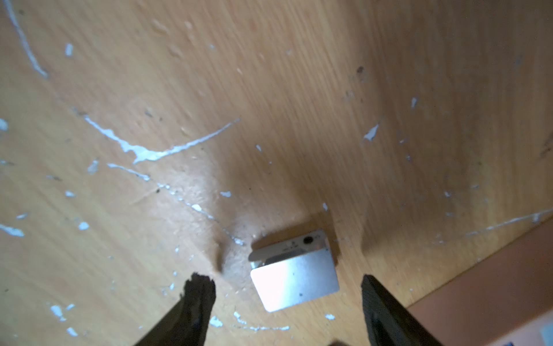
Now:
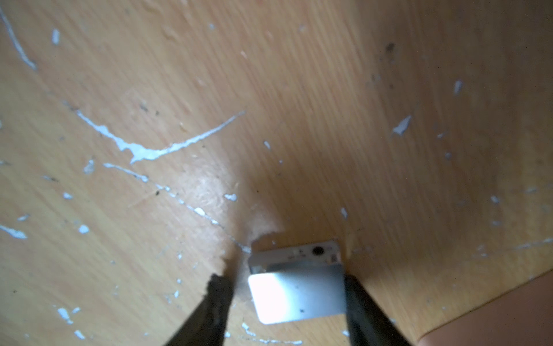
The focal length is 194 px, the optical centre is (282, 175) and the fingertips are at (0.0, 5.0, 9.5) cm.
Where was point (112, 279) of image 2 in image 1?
[109, 274]
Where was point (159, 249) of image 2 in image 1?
[157, 244]
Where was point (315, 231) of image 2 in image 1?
[300, 223]
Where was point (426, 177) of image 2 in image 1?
[392, 176]
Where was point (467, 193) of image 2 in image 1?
[425, 189]
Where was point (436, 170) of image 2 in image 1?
[400, 170]
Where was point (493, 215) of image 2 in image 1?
[447, 208]
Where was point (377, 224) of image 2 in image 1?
[353, 216]
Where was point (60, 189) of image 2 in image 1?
[62, 188]
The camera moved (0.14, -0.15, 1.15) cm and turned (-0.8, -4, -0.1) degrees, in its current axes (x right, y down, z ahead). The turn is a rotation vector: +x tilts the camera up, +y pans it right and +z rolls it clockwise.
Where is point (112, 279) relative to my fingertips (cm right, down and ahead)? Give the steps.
Same point in image 1: (109, 274)
Lens distortion: small
Corrected for the turn = (109, 274) rotated by (0.8, 4, 0.1) degrees = (133, 265)
Shift in x = 133 - 112 = 21 px
Pixels from centre = 133 - 282 = -149 px
Depth = (focal length * move right - pixels from centre * move ahead) / shift = (194 * 0.14 - (-149) * 1.15) / 21 = (27.16 - (-171.35)) / 21 = 198.51 / 21 = 9.5 cm
Right of the camera ~ -8.5 cm
Down from the camera ~ 4.8 cm
From the fingertips = (right, down, depth) - fingertips = (-8.5, 4.8, 9.5) - (0.0, 5.0, 9.5) = (-8.5, -0.2, 0.0) cm
Is that point where the fingertips would close? no
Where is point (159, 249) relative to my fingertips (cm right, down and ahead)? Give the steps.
Same point in image 1: (157, 244)
Lens distortion: small
Corrected for the turn = (157, 244) rotated by (0.8, 4, 0.1) degrees = (176, 238)
Shift in x = 176 - 159 = 17 px
Pixels from centre = 176 - 282 = -106 px
Depth = (focal length * move right - pixels from centre * move ahead) / shift = (194 * 0.14 - (-106) * 1.15) / 17 = (27.16 - (-121.9)) / 17 = 149.06 / 17 = 8.8 cm
Right of the camera = (x - centre x) * depth / focal length = (159 - 282) * 8.8 / 194 = -5.6 cm
Down from the camera = (y - centre y) * depth / focal length = (249 - 175) * 8.8 / 194 = 3.4 cm
From the fingertips = (right, down, depth) - fingertips = (-5.6, 3.4, 8.8) - (0.0, 5.0, 9.5) = (-5.6, -1.6, -0.7) cm
Is that point where the fingertips would close? no
